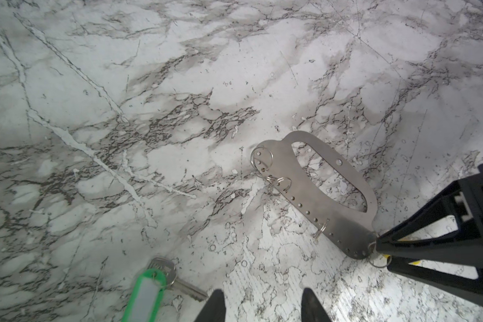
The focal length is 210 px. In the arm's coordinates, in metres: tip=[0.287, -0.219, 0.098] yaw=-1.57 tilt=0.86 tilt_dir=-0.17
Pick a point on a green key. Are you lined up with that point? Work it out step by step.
Green key: pixel (143, 299)
Going straight down, the gripper lands at: (238, 287)
Error right in the image ≈ -0.074 m
Error up in the image ≈ -0.006 m
Image right, in the arm's axes = (cos(yaw), sin(yaw)) = (cos(-1.57), sin(-1.57)) = (0.001, -1.000)
Image up, in the arm's axes = (-sin(yaw), cos(yaw)) = (1.000, 0.001)
Move = error right * image right + error up * image up = -0.074 * (0.001, -1.000) + (-0.006) * (1.000, 0.001) = (-0.006, 0.074) m
New position = tip + move = (0.287, -0.219) + (-0.006, 0.074) = (0.281, -0.145) m
Length of the move = sqrt((-0.006)^2 + 0.074^2) = 0.074 m
Lined up (within 0.02 m)? 0.074 >= 0.02, so no
